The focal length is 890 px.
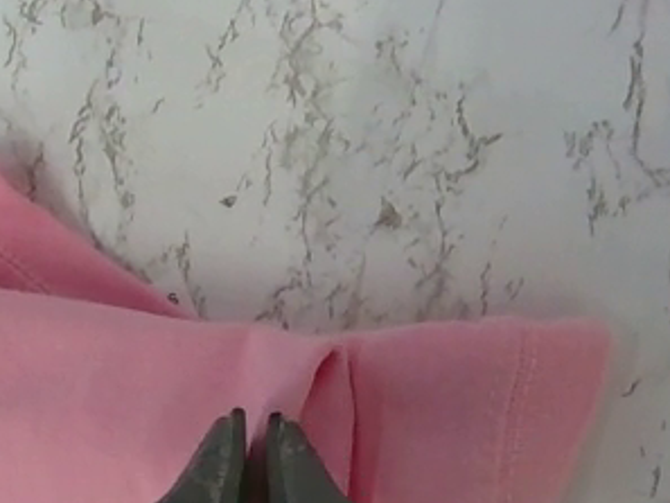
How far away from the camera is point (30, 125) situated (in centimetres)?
21.8

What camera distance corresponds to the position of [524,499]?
0.163 metres

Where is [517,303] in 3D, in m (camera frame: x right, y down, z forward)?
(0.036, 0.011, 0.179)

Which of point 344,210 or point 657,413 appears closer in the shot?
point 657,413

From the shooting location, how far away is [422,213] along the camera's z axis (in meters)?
0.186

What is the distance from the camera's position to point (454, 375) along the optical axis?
6.31 inches

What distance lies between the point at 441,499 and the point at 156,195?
9.6 centimetres

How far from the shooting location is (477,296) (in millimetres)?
182

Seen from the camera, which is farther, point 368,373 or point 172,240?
point 172,240

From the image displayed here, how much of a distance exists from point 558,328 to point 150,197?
98 millimetres

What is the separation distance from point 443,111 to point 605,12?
1.40 inches

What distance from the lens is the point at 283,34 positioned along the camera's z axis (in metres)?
0.198

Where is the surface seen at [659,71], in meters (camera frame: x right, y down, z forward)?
(0.061, -0.034, 0.173)

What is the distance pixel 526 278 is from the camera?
179 millimetres

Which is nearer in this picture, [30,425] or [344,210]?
[30,425]

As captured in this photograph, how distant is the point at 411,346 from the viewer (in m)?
0.163

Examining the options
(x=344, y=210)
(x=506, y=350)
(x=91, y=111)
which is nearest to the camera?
(x=506, y=350)

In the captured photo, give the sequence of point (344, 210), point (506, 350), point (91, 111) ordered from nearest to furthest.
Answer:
point (506, 350) < point (344, 210) < point (91, 111)

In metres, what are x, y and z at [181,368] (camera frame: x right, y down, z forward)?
(-0.029, 0.022, 0.165)

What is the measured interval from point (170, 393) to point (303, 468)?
0.177ft

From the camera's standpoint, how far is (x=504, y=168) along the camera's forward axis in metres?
0.181

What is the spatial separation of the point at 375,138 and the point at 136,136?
58 millimetres
